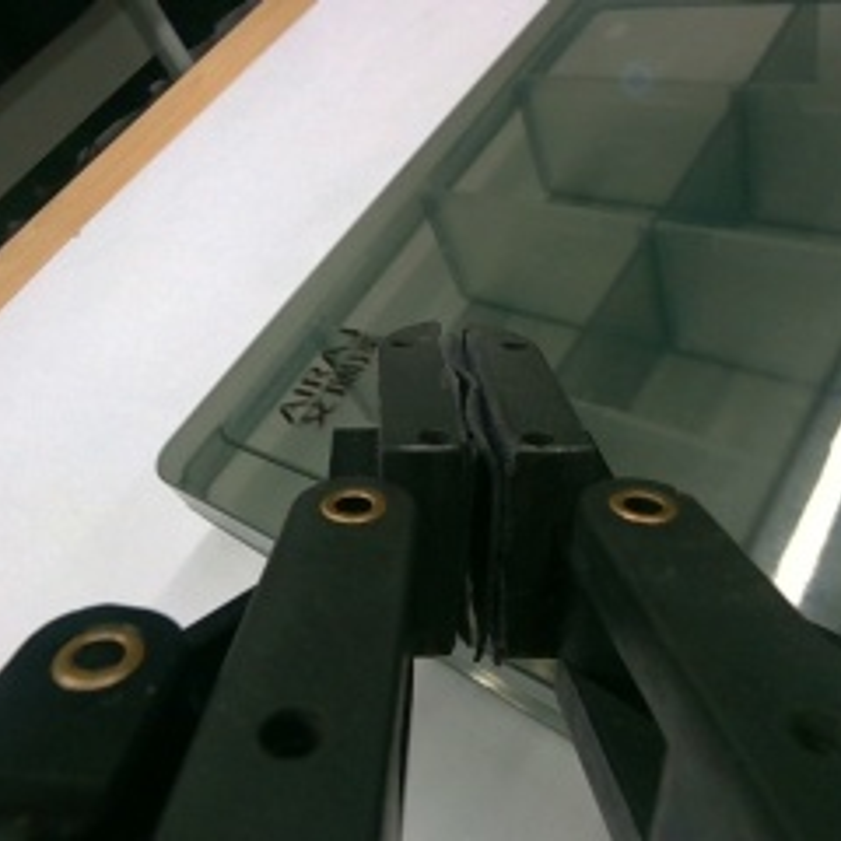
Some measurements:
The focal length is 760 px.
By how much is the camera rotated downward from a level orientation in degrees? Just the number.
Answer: 48
